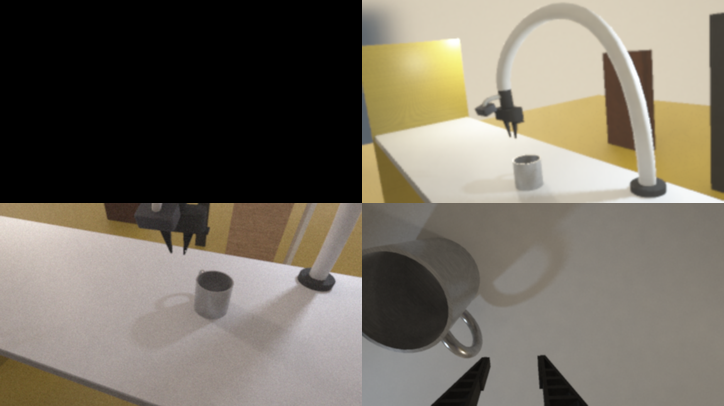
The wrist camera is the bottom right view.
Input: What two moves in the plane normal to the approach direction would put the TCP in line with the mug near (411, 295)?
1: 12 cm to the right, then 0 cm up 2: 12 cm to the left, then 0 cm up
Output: 2
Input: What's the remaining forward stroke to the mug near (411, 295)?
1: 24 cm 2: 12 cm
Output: 2
